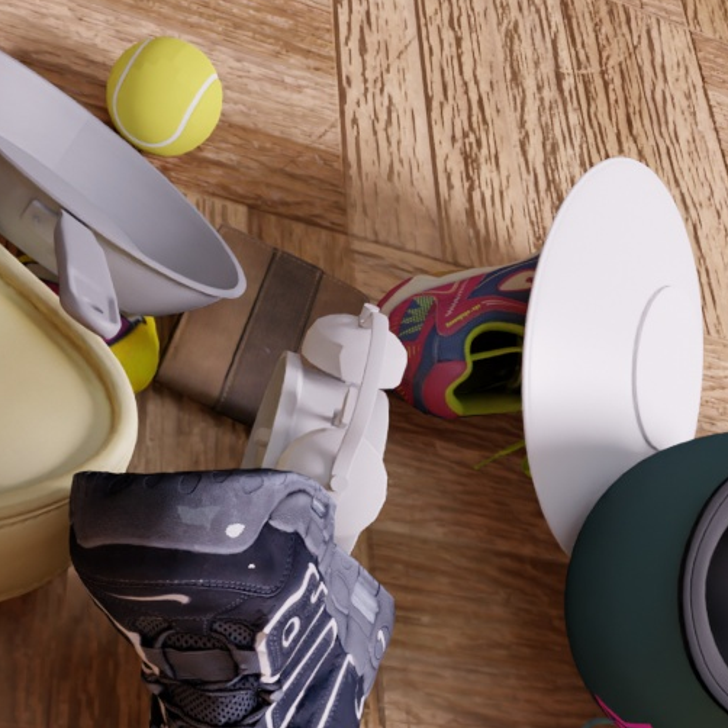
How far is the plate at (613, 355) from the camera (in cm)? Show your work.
Edge pixels: (578, 178), (576, 538)
Actual size ≈ 19.8 cm
Apparent size = √((578 - 576)² + (538 - 178)²) = 360 px
Focal length ≈ 1330 px
Distance from the camera = focal length · actual size / apparent size = 1330 · 19.8 / 360 = 73.2 cm
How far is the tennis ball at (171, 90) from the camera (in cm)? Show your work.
Edge pixels: (164, 36), (164, 157)
Actual size ≈ 6.8 cm
Apparent size = 157 - 36 = 121 px
Distance from the camera = focal length · actual size / apparent size = 1330 · 6.8 / 121 = 74.7 cm
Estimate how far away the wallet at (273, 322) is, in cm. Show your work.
Edge pixels: (297, 255), (223, 414)
Actual size ≈ 9.5 cm
Apparent size = √((297 - 223)² + (414 - 255)²) = 175 px
Distance from the camera = focal length · actual size / apparent size = 1330 · 9.5 / 175 = 72.2 cm
